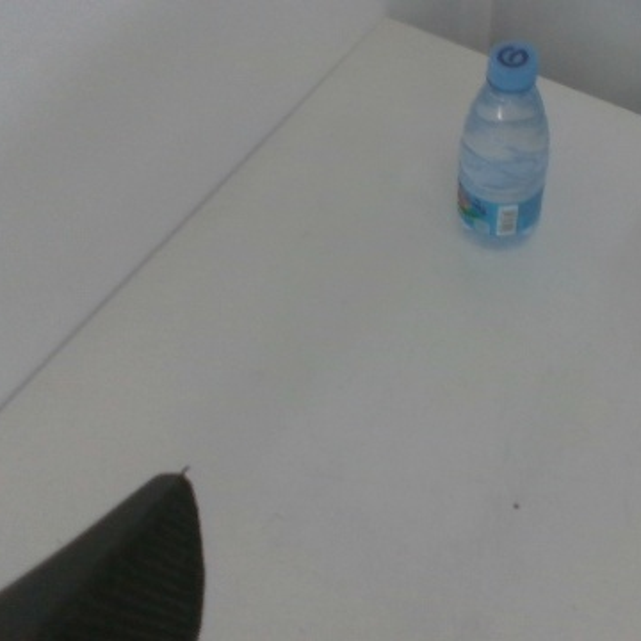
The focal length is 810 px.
(1) distance left right from fingers to the bottle at (503, 150)? Use a full sentence.
Solution: Taken left-right from the claw, the bottle at (503, 150) is located 2.1 inches right.
(2) If the gripper moves 40 inches in the direction it points, is it still short of the bottle at (503, 150), or not? Reply YES or NO.
Solution: NO
